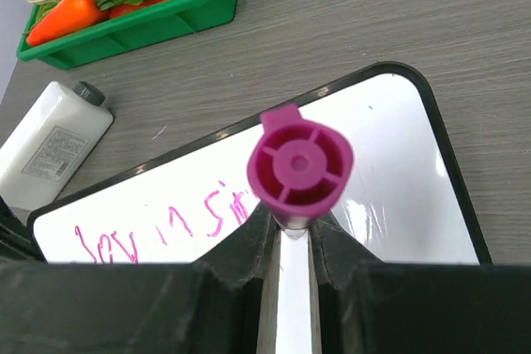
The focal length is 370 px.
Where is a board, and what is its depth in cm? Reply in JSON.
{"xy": [167, 209], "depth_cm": 22.4}
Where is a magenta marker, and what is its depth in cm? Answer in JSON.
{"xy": [301, 160], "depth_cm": 6.2}
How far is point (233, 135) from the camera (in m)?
0.196
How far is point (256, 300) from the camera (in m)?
0.058
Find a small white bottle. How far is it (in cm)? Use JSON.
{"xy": [68, 120], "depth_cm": 44.0}
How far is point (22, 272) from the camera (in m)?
0.034
